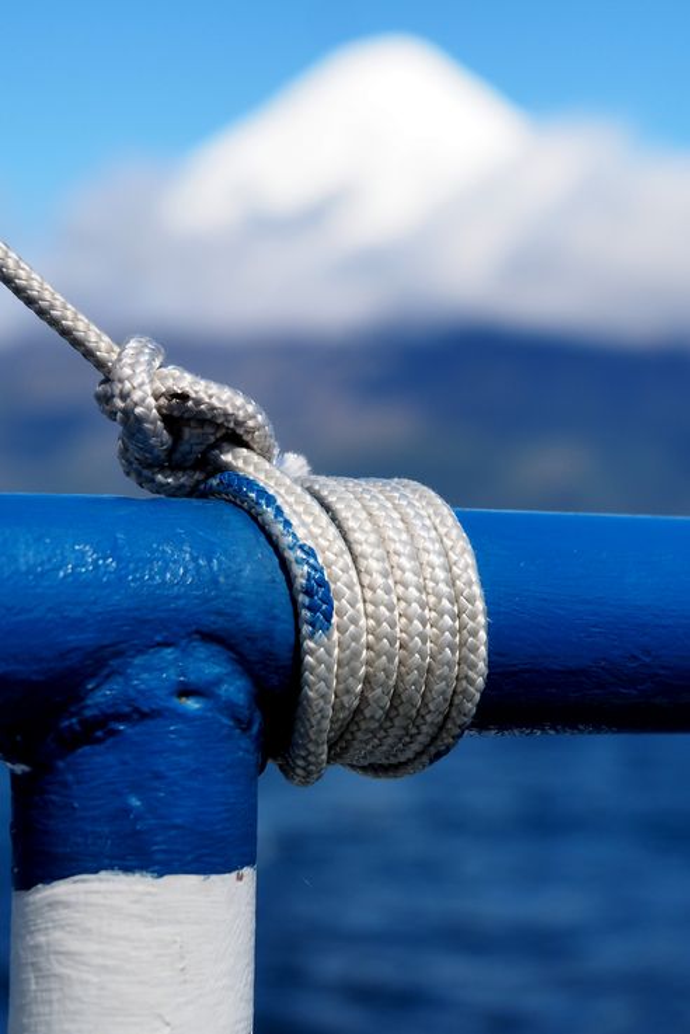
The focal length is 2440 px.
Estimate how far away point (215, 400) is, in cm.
47.2
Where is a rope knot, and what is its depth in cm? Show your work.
Position in the image: (176, 420)
Endpoints: (101, 380), (272, 462)
Apparent size = √((272 - 101)² + (462 - 380)²) = 190 px
True size ≈ 3.7 cm
Depth = focal length × true size / apparent size = 2440 × 3.7 / 190 = 47.5 cm
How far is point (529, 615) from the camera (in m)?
0.460
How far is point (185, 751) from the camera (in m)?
0.426
